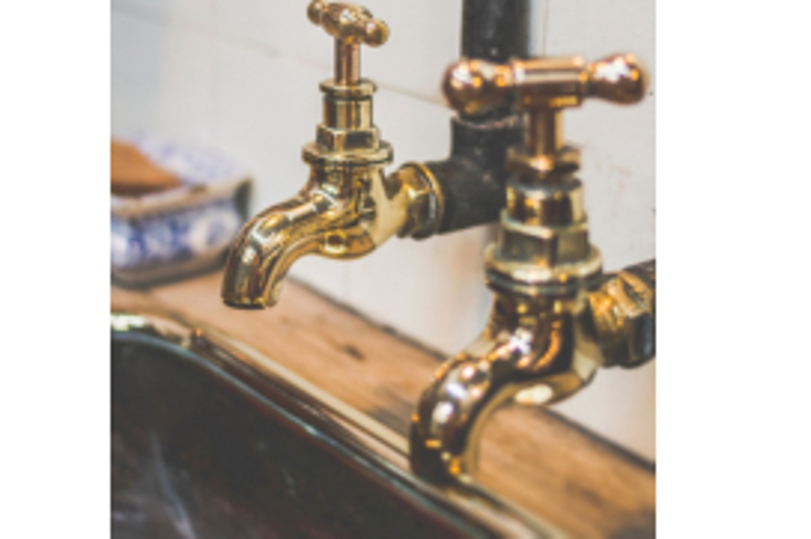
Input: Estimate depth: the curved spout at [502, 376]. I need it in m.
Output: 0.450 meters.
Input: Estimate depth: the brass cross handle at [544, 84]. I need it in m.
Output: 0.416 meters.
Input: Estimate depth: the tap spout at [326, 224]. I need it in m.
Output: 0.564 meters.
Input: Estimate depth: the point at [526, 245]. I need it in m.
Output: 0.442 meters.
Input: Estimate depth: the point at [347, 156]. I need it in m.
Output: 0.564 meters.
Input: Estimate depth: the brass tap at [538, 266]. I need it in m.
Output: 0.442 meters.
